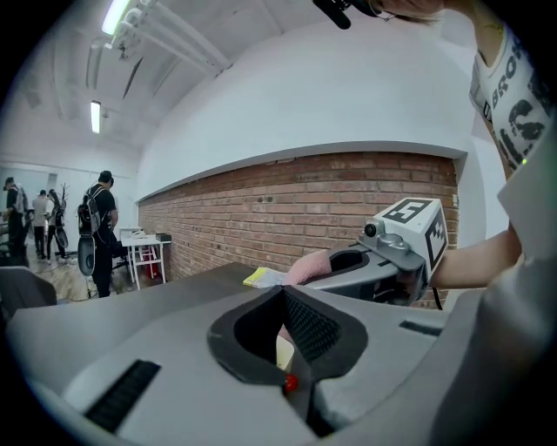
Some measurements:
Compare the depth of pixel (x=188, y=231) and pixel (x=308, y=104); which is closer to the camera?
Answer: The closer one is pixel (x=308, y=104).
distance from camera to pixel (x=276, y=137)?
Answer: That's 645 millimetres.
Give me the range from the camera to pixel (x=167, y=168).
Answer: It's roughly 1348 millimetres from the lens.
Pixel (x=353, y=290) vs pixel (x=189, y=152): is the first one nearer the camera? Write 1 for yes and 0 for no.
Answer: 1
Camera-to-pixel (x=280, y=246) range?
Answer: Roughly 775 millimetres from the viewpoint.
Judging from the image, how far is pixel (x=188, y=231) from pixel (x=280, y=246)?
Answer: My estimate is 1105 millimetres.
